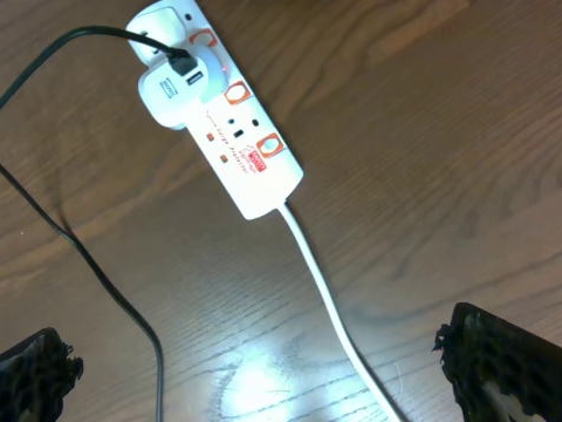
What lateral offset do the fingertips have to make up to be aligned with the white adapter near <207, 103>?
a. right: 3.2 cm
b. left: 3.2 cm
b
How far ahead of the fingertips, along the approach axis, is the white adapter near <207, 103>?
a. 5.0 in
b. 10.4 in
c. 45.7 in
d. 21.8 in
b
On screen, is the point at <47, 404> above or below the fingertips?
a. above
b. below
b
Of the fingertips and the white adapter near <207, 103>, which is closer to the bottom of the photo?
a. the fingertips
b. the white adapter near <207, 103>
a
